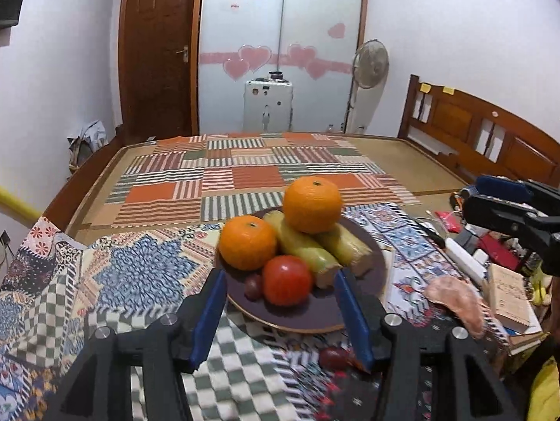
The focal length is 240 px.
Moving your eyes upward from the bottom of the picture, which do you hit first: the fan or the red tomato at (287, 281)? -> The red tomato
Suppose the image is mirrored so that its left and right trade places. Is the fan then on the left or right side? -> Left
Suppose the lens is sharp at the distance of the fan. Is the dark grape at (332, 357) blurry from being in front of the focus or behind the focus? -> In front of the focus
